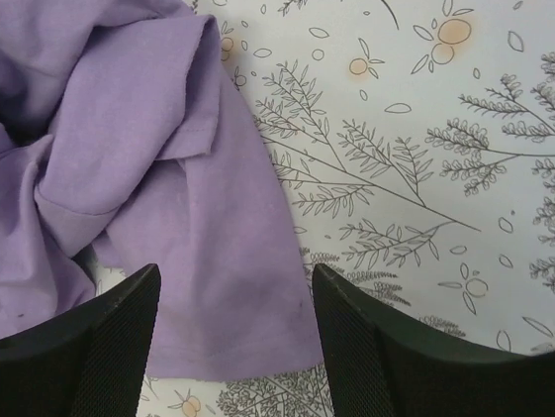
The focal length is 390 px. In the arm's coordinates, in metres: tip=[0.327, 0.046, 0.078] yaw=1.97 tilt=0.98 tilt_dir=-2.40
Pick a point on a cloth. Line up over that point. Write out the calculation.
Cloth: at (87, 121)
Spot straight below the gripper: (280, 263)
Offset right in the image ≈ -0.090 m
Offset up in the image ≈ 0.073 m
Image right, in the arm's axes = (cos(yaw), sin(yaw)) = (cos(1.97), sin(1.97)) = (-0.389, 0.921)
Image up, in the arm's axes = (-sin(yaw), cos(yaw)) = (-0.921, -0.389)
Move = offset right × image right + offset up × image up = -0.090 × (-0.389, 0.921) + 0.073 × (-0.921, -0.389) = (-0.032, -0.111) m
New position = tip + move = (0.327, 0.046) + (-0.032, -0.111) = (0.295, -0.065) m
Distance to move = √((-0.032)² + (-0.111)²) = 0.116 m
Lined up already (within 0.02 m)? 0.116 ≥ 0.02, so no
